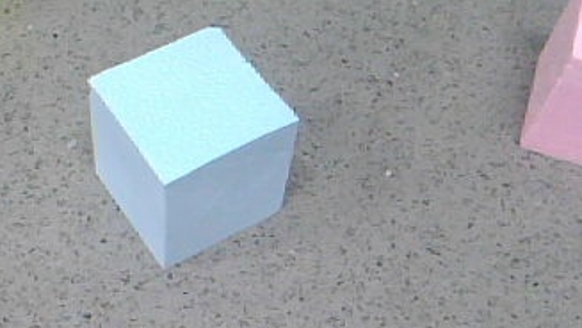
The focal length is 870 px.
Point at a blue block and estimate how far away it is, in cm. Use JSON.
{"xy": [193, 138], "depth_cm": 32.0}
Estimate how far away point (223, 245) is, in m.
0.366
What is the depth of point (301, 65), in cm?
42.4
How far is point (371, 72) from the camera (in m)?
0.422
